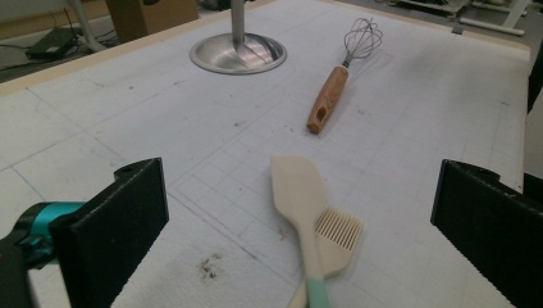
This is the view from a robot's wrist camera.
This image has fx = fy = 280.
1. Quick one: depth of the point at (492, 231)?
(1) 3 centimeters (2) 7 centimeters
(2)
2. The point at (402, 280) and the point at (236, 93): which is further from the camera?
(1) the point at (402, 280) (2) the point at (236, 93)
(2)
3. dist the point at (402, 280) to the point at (192, 66)?
(1) 70 centimeters (2) 36 centimeters
(2)
4. How much distance lies between the point at (236, 93) and the point at (45, 117), point to point?
(1) 21 centimeters (2) 31 centimeters
(1)
